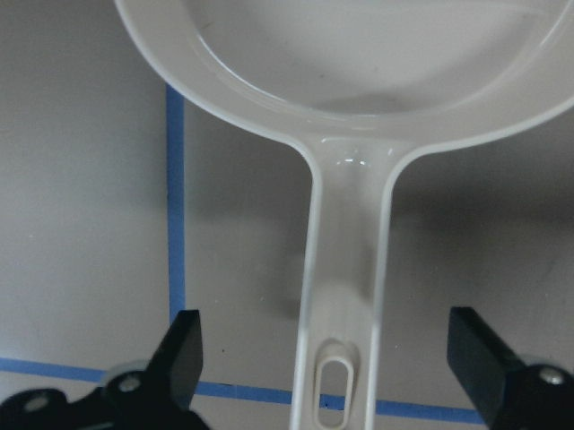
Input: Looking at this photo, would you say the surface at (553, 90) is nearer to the camera than the surface at (405, 334)?
Options: Yes | No
Output: Yes
Input: the depth at the surface at (498, 149)?
Options: 955 millimetres | 107 millimetres | 221 millimetres | 460 millimetres
Output: 221 millimetres
Input: Find the distance between the surface at (185, 202) and the camera.
Options: 244 millimetres | 124 millimetres
Output: 244 millimetres
Input: If you stretched a string from the surface at (338, 219) straight to the surface at (553, 90), how long would it be?
Options: 190 millimetres | 325 millimetres | 111 millimetres
Output: 111 millimetres
